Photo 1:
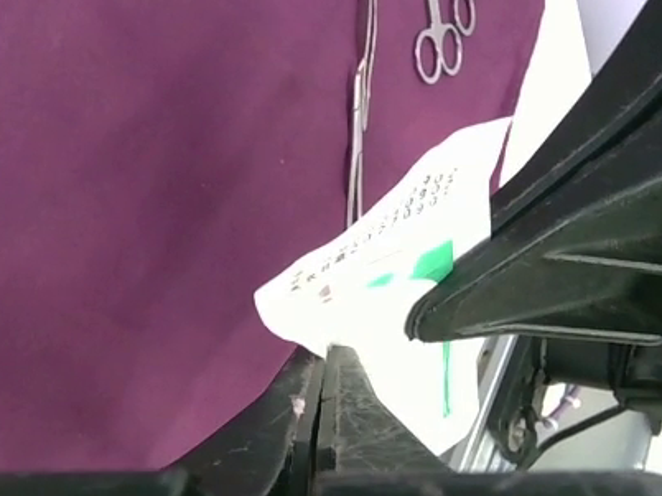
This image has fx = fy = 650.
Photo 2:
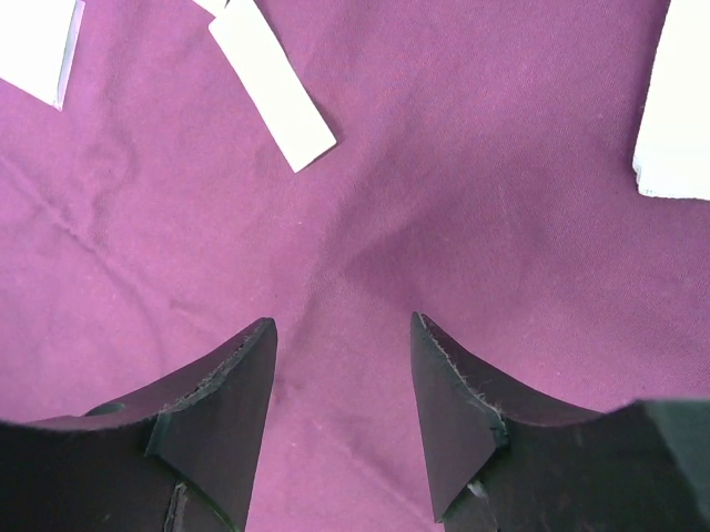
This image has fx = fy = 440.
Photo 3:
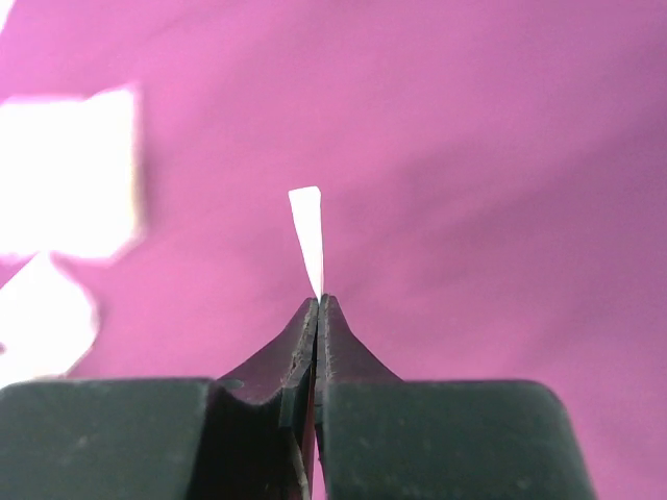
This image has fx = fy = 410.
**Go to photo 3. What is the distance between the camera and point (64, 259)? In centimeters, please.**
~29.6cm.

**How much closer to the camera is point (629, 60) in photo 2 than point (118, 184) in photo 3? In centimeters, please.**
9.5cm.

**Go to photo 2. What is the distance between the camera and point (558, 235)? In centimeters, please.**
~17.4cm.

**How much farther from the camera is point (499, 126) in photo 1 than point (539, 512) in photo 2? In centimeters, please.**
7.5cm.

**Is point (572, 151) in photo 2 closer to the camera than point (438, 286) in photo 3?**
Yes.

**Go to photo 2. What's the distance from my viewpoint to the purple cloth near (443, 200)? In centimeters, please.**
~18.0cm.

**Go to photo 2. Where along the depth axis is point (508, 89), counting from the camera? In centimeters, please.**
~16.3cm.

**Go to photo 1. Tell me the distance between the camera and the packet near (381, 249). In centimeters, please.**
~12.9cm.

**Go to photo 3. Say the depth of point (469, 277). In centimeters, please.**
~20.8cm.

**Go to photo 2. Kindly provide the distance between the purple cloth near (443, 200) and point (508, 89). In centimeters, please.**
~4.7cm.

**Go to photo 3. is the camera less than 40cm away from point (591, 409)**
Yes.

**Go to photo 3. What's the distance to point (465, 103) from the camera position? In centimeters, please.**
~19.3cm.

